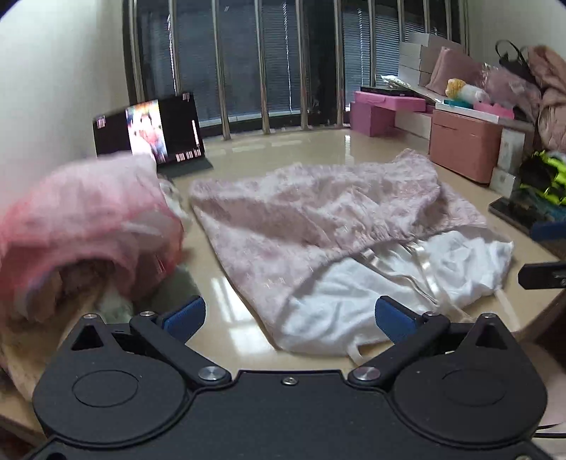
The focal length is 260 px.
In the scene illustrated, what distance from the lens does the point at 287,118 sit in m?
0.85

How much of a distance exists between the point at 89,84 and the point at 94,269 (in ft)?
2.23

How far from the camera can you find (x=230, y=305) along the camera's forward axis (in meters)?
0.24

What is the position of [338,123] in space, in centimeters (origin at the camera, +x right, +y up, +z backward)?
(17.3, 38.5, -86.6)

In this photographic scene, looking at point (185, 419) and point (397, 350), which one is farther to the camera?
point (397, 350)

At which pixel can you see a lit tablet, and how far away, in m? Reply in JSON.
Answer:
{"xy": [149, 131], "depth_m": 0.582}

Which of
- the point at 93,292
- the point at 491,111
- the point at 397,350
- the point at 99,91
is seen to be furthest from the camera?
the point at 99,91

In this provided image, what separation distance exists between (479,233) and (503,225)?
0.13m

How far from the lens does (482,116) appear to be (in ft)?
1.27

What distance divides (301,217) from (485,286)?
0.22 meters

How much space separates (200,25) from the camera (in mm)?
606

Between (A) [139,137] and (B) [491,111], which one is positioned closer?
(B) [491,111]

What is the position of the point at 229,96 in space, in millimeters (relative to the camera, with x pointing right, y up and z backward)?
(-196, 443, -761)

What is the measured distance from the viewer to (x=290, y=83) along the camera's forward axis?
2.629 ft

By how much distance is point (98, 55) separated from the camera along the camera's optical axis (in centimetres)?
50.4

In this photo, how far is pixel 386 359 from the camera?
62mm

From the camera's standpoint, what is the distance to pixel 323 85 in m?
0.84

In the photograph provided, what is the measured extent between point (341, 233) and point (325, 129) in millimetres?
666
